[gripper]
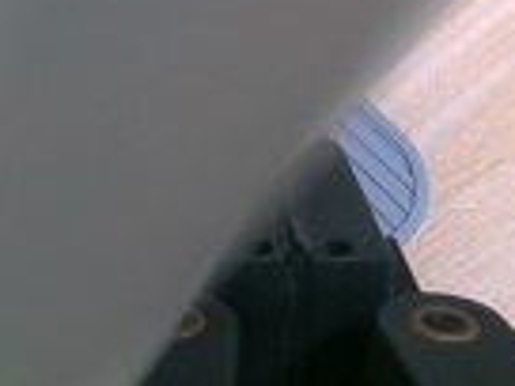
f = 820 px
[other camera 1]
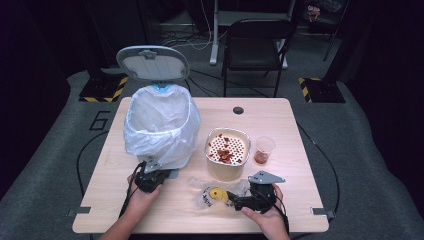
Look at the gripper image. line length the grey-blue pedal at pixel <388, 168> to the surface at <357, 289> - 4.8 cm
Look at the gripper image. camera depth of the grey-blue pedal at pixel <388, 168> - 12.3 cm
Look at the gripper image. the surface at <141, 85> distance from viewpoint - 14.0 cm
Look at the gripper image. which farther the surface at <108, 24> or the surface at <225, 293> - the surface at <108, 24>
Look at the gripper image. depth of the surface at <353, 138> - 12.4 cm
